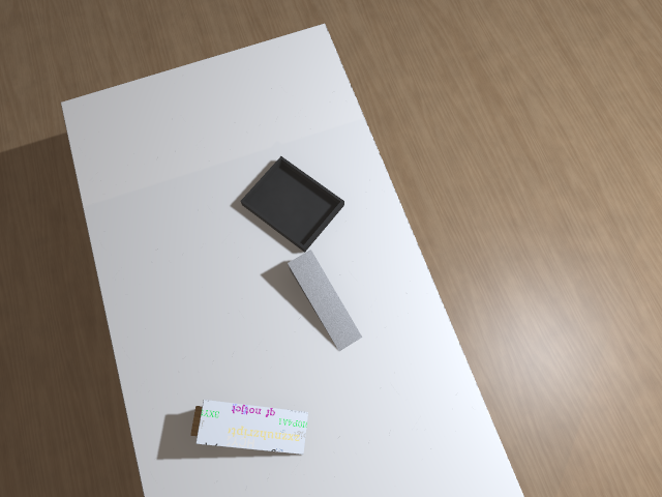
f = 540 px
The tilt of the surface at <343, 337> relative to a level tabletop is 16°.
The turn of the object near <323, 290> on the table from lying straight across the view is 59°.
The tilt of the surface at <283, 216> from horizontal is 0°.
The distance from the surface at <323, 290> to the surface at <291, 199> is 20 centimeters.
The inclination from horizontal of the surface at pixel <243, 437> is 20°.
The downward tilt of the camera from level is 71°.
